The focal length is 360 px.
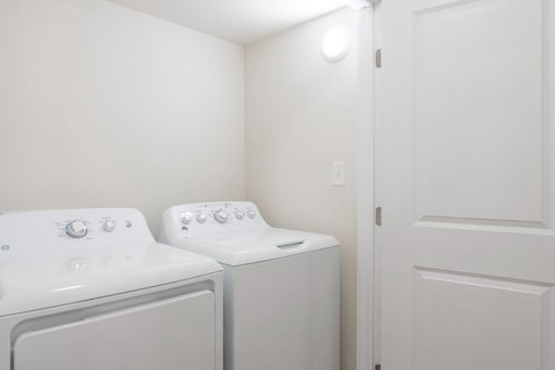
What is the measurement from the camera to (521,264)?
52.1 inches

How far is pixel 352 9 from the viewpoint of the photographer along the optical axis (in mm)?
1940

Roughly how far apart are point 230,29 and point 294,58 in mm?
451

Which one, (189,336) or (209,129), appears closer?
(189,336)

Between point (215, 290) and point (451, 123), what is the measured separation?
1.13m

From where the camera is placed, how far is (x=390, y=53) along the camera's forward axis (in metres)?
1.60

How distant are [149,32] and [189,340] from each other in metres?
1.71

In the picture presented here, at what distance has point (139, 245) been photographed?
1.57 meters

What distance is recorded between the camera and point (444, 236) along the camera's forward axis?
58.0 inches

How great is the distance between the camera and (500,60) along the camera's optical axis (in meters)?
1.35

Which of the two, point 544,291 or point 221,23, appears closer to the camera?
point 544,291

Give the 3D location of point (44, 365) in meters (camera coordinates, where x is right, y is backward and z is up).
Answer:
(-0.60, -0.93, -0.46)

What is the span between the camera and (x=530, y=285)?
4.31 feet

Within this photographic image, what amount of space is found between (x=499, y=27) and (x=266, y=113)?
4.63 ft

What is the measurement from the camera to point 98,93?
189 cm

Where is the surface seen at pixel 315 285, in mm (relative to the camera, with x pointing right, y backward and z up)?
(181, -1715, -479)

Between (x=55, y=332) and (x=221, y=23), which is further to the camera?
(x=221, y=23)

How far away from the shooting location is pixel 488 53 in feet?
4.50

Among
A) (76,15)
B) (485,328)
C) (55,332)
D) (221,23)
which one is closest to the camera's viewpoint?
(55,332)

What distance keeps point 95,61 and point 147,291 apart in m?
1.34

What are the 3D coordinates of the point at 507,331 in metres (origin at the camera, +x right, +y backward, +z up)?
(0.87, -1.35, -0.55)

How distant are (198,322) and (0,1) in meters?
1.64

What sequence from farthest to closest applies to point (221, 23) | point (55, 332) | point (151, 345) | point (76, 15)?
1. point (221, 23)
2. point (76, 15)
3. point (151, 345)
4. point (55, 332)
